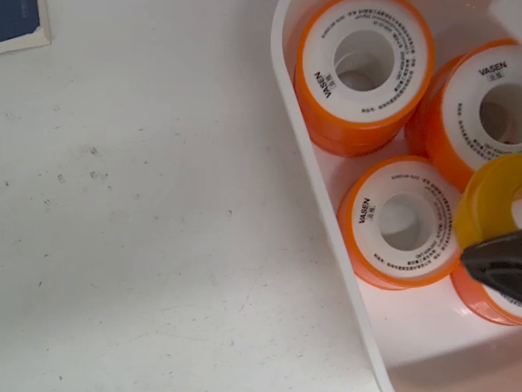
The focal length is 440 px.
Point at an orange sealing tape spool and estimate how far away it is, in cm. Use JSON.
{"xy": [366, 46], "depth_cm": 24.1}
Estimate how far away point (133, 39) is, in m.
0.294
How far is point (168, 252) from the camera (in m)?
0.283
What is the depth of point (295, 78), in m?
0.239
